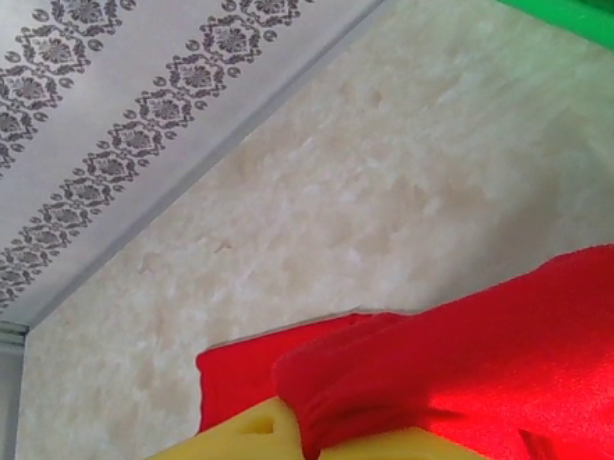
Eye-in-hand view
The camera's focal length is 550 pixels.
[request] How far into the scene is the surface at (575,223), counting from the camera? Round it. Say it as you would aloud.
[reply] thirty-four centimetres
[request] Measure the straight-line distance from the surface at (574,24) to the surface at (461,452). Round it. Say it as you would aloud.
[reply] twenty-seven centimetres
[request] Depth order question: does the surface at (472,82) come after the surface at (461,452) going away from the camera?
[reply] yes
